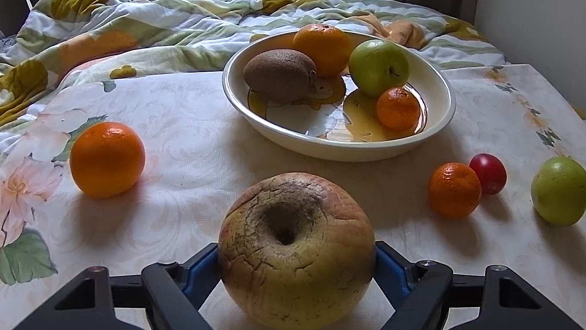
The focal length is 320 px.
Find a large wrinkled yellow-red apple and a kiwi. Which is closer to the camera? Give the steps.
Large wrinkled yellow-red apple: pixel (296, 254), depth ≈ 11.4 cm
Kiwi: pixel (280, 74), depth ≈ 24.8 cm
Comparison: 11.4 < 24.8
Closer: large wrinkled yellow-red apple
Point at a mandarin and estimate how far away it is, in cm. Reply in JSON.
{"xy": [398, 109], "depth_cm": 23.6}
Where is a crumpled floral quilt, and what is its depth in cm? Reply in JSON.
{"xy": [123, 23], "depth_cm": 71.1}
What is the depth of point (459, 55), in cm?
78.4
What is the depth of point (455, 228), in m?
0.20
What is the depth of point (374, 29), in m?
0.79
